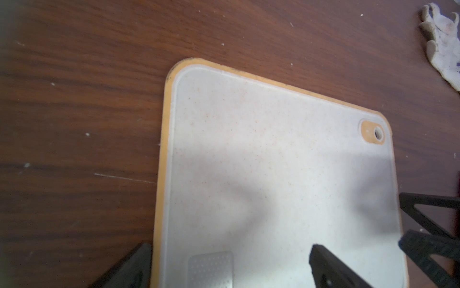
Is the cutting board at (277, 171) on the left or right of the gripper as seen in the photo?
right

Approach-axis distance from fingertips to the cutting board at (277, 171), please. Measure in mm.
49 millimetres

